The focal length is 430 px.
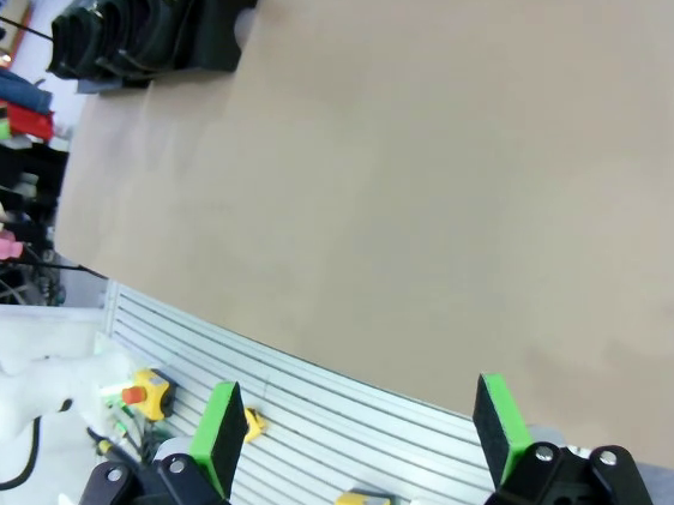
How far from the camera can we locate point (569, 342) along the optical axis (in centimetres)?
37.1

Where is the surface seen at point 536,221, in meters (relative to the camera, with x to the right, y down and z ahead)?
(0.196, -0.032, 0.398)

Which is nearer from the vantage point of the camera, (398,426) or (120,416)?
(398,426)

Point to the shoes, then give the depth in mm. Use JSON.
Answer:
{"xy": [131, 19], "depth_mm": 542}

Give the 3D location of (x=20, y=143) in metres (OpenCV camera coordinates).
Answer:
(-1.289, -0.450, 1.406)

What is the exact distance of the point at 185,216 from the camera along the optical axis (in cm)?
63.6

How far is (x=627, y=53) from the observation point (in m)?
0.36

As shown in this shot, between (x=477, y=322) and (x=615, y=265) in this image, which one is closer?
(x=615, y=265)

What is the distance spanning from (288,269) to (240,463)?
422 millimetres

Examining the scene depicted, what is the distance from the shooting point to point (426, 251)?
1.480 ft

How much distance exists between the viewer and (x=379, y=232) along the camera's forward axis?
0.48m

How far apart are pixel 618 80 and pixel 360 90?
11.88 inches

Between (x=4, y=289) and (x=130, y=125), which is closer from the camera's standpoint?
(x=130, y=125)

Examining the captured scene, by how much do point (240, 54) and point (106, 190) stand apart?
1.247ft

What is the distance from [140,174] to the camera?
708 millimetres

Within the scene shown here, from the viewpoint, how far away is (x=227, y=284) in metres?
0.58

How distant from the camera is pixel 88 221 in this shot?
78.9 centimetres

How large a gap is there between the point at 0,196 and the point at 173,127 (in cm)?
139.0
